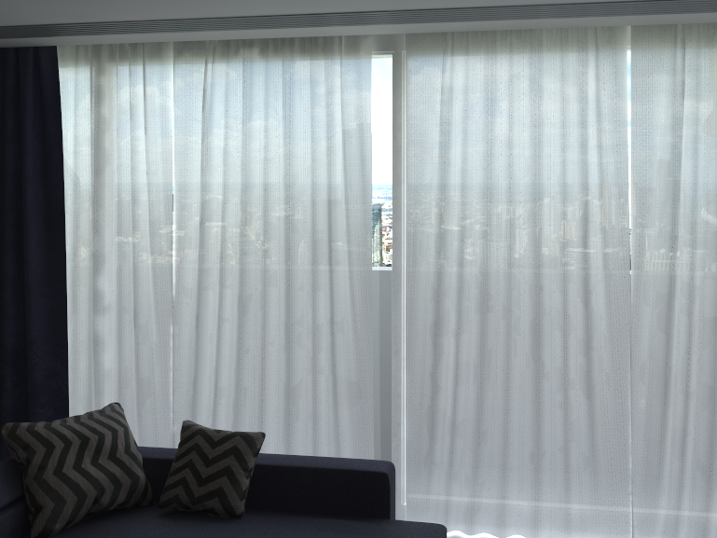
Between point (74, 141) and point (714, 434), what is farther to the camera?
point (74, 141)

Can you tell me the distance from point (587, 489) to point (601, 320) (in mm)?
840

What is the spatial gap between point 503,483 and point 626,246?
1.33 m

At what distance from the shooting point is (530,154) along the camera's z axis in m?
4.07

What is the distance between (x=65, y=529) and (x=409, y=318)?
1.84 meters

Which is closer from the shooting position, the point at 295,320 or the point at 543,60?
the point at 543,60

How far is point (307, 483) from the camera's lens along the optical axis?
12.5 feet

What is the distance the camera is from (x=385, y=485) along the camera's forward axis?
3.73 m

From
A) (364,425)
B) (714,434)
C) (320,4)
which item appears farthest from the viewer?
(364,425)

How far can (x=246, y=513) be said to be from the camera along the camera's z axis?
376cm

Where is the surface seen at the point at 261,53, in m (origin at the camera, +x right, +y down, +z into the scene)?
(-0.53, -1.16, 4.38)

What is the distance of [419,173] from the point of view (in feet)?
13.7

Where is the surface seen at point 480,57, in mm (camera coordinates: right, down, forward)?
(624, -1079, 4125)

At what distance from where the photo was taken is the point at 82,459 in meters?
3.65

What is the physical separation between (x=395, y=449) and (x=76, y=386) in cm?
182

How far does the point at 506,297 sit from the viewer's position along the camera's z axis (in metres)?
4.15

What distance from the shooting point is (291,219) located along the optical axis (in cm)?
435

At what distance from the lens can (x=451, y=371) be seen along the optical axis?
4.26 meters

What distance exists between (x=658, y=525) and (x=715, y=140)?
6.20ft

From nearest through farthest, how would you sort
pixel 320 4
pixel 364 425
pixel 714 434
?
1. pixel 320 4
2. pixel 714 434
3. pixel 364 425

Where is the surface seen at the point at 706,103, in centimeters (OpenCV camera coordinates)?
(170, -81, 395)

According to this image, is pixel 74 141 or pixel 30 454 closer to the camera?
pixel 30 454

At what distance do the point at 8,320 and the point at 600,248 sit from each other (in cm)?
323
